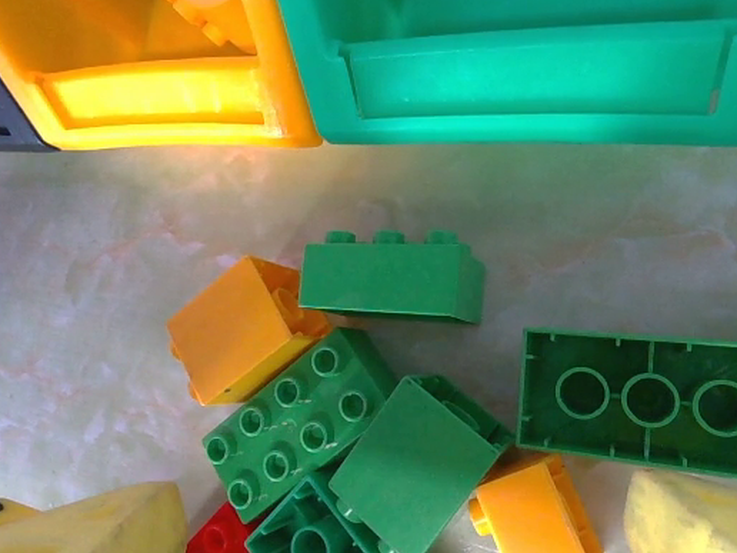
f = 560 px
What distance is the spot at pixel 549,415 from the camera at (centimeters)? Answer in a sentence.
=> The range from the camera to the spot at pixel 549,415 is 14.5 centimeters.
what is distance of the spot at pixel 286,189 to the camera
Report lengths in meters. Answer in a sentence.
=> The spot at pixel 286,189 lies at roughly 0.212 meters from the camera.
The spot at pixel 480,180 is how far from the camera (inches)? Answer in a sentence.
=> From where the picture was taken, the spot at pixel 480,180 is about 7.1 inches away.
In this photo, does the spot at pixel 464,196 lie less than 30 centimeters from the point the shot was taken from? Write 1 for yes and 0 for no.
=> 1
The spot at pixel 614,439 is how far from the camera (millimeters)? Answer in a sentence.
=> Looking through the camera, the spot at pixel 614,439 is about 139 millimeters away.
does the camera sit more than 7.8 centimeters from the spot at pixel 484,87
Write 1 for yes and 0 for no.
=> 1
